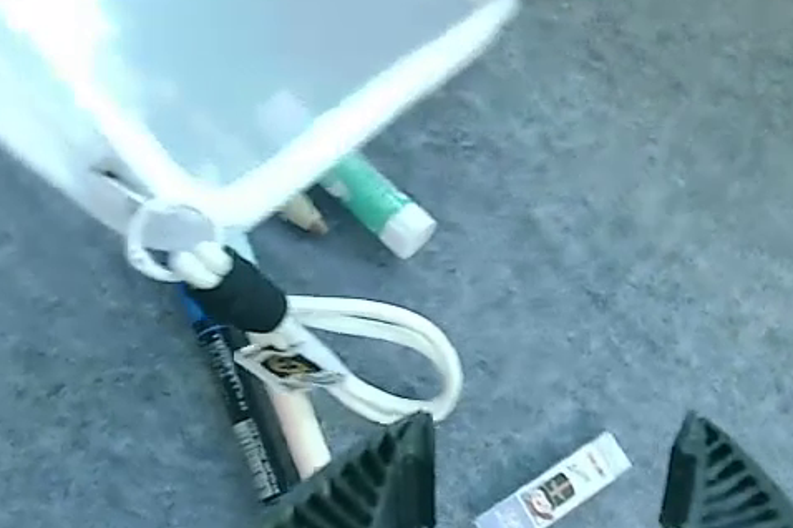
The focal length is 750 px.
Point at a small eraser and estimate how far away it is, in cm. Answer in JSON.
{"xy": [599, 460], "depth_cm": 27.0}
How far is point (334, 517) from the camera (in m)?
0.101
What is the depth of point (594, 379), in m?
0.292
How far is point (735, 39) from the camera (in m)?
0.352
